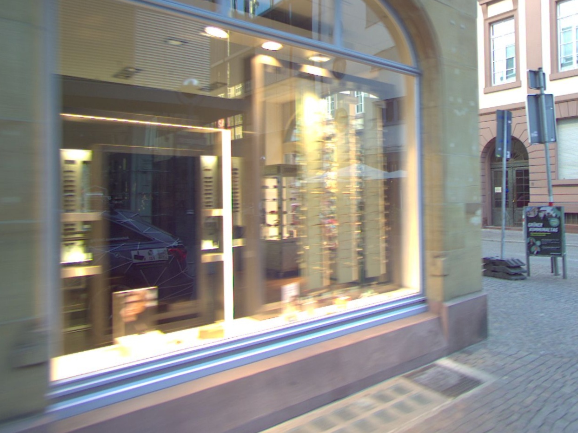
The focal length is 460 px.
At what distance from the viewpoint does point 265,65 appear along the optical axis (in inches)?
144

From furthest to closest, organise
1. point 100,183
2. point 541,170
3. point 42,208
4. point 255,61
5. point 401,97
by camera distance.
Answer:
point 541,170 → point 401,97 → point 255,61 → point 100,183 → point 42,208

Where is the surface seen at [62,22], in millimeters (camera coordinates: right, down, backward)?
(-1158, -963, -2435)

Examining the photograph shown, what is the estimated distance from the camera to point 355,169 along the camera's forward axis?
4.21m

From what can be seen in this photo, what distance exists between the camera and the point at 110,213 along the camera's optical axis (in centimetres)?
337

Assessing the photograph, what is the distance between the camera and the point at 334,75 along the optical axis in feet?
12.8

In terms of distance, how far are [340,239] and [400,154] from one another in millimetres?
1126

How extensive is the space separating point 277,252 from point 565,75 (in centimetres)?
1347

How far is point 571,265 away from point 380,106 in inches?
266

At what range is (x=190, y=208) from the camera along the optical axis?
3.71 m

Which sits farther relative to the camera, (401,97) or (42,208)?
(401,97)

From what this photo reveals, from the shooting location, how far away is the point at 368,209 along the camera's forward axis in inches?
174

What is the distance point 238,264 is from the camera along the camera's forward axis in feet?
31.5

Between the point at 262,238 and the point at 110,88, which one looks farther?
the point at 110,88

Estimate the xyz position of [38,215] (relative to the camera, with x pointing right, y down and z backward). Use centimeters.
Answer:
(-117, -1, -230)

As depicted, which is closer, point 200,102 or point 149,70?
point 149,70

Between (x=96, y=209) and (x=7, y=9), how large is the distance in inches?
54.5

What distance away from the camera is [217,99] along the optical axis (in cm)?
919

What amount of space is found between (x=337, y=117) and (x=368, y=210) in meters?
0.92

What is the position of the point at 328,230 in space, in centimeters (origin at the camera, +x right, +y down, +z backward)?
(33, 11, -385)

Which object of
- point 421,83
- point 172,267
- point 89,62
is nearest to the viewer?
point 421,83

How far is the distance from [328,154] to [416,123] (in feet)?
3.36

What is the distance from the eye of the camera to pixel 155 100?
850 centimetres
